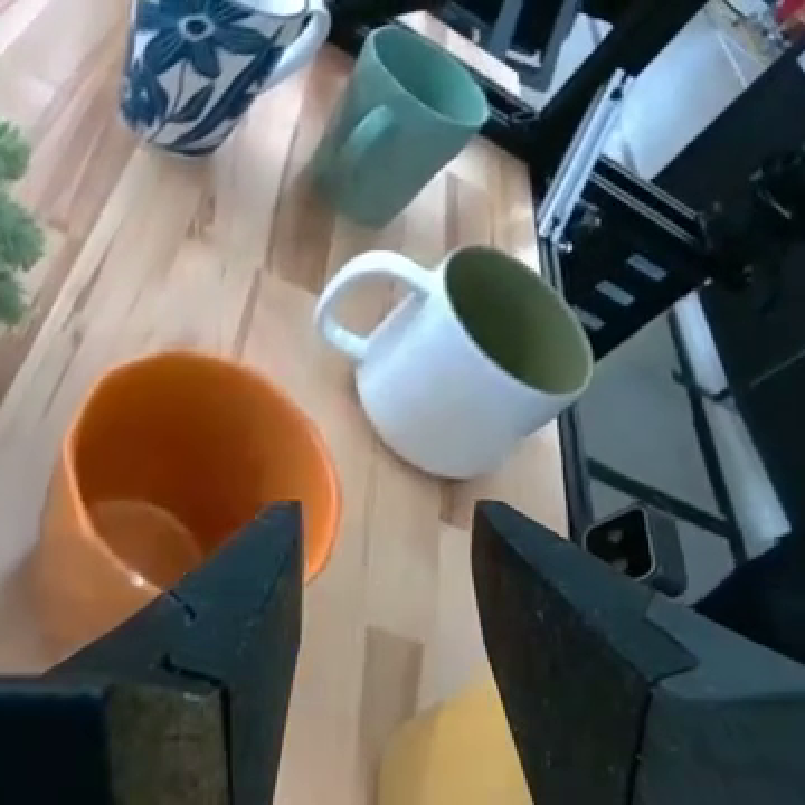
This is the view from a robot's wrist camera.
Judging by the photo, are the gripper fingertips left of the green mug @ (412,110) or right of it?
left
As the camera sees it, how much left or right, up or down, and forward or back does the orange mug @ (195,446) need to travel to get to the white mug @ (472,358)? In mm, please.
right: 116, up: 37, forward: 65
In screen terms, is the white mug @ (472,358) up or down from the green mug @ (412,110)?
down
